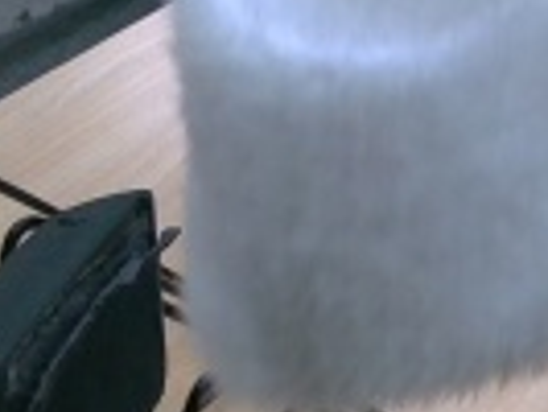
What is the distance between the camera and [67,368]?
0.251ft

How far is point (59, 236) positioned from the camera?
8.8 centimetres

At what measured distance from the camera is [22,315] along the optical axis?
75 mm

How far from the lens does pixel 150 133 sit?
499 millimetres

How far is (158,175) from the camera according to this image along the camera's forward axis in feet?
1.565

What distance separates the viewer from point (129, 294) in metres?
0.089

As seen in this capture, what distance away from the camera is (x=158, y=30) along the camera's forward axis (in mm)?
564

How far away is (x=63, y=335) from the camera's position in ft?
0.254
